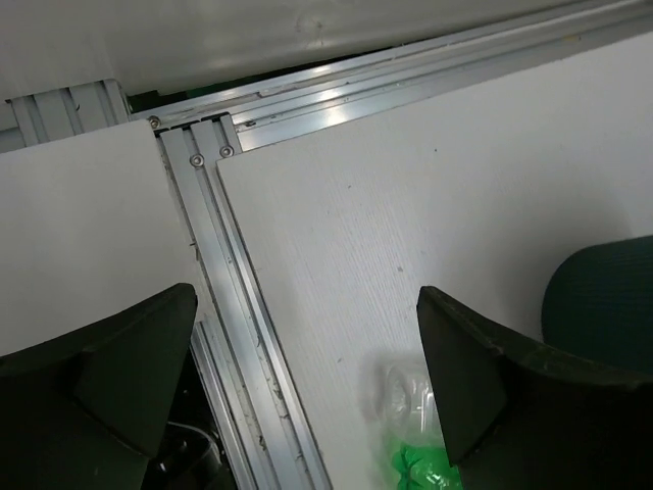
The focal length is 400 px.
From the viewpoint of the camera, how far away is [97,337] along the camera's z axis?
0.09 meters

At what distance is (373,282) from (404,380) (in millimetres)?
94

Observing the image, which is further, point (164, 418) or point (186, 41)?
point (186, 41)

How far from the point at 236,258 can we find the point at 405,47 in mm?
286

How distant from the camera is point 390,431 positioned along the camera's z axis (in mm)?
367

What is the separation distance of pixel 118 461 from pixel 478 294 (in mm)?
370

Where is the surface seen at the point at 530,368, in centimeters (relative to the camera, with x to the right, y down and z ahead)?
(3.9, 2.2, 7.3)

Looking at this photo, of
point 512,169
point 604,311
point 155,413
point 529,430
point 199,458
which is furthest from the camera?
point 512,169

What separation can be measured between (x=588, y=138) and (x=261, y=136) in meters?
0.36

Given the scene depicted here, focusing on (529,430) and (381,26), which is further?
(381,26)

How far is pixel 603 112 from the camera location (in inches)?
17.56

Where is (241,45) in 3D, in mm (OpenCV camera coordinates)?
(-72, -189, 371)

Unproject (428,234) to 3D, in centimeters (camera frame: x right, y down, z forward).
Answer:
(10.9, -1.5, 39.8)

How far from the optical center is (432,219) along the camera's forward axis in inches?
15.76

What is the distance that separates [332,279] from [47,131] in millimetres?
284

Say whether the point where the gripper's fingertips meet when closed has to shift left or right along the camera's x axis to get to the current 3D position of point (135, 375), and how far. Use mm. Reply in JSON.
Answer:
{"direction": "left", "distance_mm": 43}

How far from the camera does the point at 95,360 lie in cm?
8.6

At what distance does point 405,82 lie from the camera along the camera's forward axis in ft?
1.37

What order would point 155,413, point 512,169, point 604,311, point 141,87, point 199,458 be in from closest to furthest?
point 155,413, point 199,458, point 604,311, point 141,87, point 512,169

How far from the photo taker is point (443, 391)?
0.12 meters

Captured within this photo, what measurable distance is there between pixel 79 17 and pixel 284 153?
0.606 ft

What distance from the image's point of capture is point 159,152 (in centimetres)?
35.9

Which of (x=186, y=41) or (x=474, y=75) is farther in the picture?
(x=474, y=75)

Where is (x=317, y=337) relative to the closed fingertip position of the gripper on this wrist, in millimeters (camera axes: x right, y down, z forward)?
(4, 65, 223)

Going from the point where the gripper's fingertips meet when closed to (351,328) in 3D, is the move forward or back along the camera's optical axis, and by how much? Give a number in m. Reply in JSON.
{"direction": "forward", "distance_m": 0.229}

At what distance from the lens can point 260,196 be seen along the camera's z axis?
37.4 centimetres

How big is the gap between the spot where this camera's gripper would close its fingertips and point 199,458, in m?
0.15
